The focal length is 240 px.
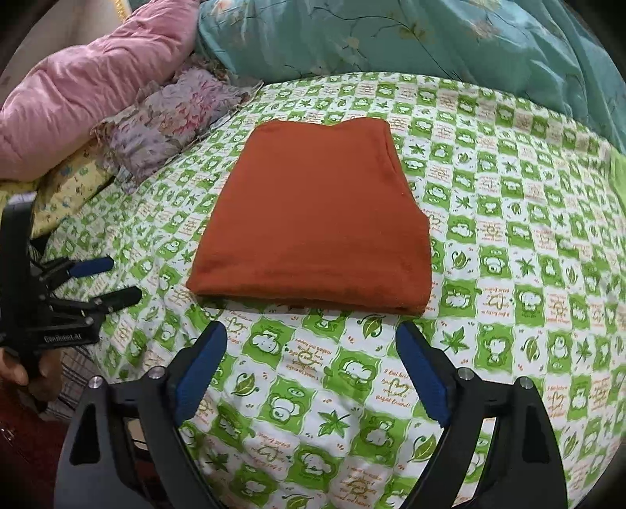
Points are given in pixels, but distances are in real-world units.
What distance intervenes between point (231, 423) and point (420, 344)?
0.176 metres

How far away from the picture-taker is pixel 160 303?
25.3 cm

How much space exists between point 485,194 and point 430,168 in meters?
0.090

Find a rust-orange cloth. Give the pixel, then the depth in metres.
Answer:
(317,219), 0.228 metres

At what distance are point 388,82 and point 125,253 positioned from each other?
1.887 feet

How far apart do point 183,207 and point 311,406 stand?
348mm

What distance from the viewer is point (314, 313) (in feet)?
0.717

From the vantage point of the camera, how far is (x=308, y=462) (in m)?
0.141

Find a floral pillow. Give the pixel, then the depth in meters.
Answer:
[176, 114], 0.438 meters

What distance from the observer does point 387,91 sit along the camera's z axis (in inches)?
14.26

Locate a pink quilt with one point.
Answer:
[78, 90]

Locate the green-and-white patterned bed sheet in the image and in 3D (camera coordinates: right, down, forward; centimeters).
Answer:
(508, 255), at (21.5, -0.6, 19.6)

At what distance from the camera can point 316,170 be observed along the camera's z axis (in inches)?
10.73

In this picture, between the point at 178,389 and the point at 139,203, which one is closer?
the point at 178,389

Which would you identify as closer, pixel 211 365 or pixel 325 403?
pixel 211 365

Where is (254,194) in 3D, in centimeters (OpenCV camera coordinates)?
(-6.4, -7.5, 26.6)

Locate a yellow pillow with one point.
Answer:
(66, 188)

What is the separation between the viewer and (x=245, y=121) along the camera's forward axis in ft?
1.521

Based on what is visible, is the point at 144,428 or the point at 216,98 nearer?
the point at 144,428

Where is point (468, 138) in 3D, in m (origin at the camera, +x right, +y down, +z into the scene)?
(0.259, -0.200, 0.298)

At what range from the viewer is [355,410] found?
161mm

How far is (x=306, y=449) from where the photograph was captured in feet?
0.485
